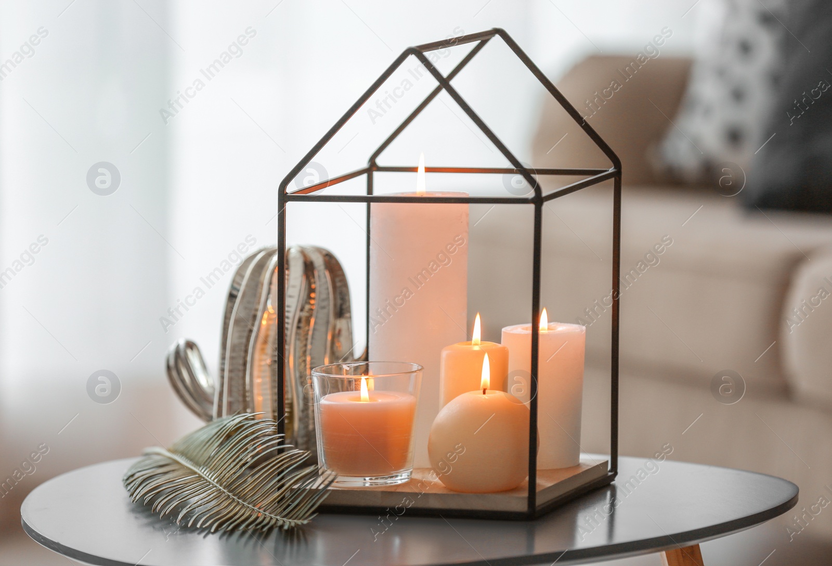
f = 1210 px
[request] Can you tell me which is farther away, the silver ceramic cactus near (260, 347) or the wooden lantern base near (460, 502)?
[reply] silver ceramic cactus
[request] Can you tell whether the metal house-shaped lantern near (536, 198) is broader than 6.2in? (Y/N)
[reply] Y
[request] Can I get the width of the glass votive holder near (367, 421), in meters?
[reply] 0.06
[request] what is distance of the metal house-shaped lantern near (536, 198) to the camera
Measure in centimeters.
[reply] 76
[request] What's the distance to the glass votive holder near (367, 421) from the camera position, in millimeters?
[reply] 787
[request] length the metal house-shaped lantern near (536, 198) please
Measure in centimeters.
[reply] 32
